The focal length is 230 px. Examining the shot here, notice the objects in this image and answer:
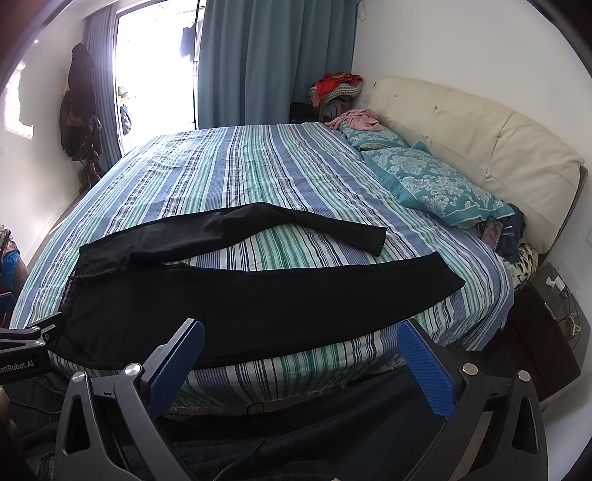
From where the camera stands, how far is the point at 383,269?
1.541 ft

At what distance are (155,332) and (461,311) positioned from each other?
2.080 feet

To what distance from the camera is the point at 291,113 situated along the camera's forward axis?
2.17m

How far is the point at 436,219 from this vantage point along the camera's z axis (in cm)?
69.8

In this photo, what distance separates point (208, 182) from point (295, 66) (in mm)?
2066

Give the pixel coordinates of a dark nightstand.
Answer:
(548,326)

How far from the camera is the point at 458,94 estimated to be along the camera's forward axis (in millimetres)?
744

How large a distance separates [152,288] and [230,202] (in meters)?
0.39

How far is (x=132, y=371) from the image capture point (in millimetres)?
61

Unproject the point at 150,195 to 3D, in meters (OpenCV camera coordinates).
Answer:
(-0.547, -0.216, 0.688)

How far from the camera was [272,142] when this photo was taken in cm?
125.6

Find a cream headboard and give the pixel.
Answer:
(481, 137)

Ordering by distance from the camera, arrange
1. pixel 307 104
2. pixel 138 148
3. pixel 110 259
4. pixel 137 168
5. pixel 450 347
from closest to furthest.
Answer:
1. pixel 110 259
2. pixel 450 347
3. pixel 137 168
4. pixel 138 148
5. pixel 307 104

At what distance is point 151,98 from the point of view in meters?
2.14

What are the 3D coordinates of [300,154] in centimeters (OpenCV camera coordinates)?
(0.3, -51.3, 108.8)

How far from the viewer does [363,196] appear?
2.570 ft

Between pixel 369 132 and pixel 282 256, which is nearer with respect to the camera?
pixel 282 256

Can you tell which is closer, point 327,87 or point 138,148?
point 138,148

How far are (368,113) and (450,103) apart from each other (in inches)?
26.67
